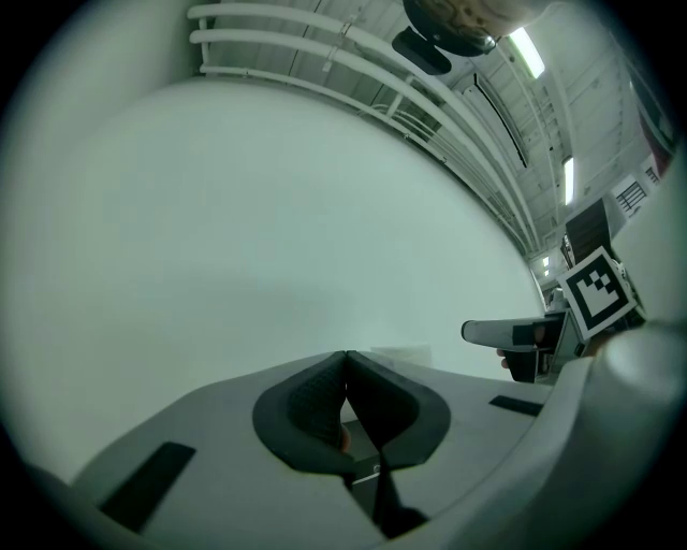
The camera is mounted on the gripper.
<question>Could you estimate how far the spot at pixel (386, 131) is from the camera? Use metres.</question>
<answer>About 0.982 m.</answer>
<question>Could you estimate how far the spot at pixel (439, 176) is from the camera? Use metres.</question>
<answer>About 1.137 m.</answer>
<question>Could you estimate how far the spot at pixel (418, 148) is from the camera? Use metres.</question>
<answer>About 1.137 m.</answer>
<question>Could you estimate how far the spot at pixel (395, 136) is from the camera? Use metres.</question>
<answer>About 1.016 m.</answer>
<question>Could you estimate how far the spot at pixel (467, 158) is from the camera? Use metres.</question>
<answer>About 1.219 m.</answer>
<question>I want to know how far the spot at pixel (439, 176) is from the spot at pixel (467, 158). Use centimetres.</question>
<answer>approx 59.9 cm</answer>
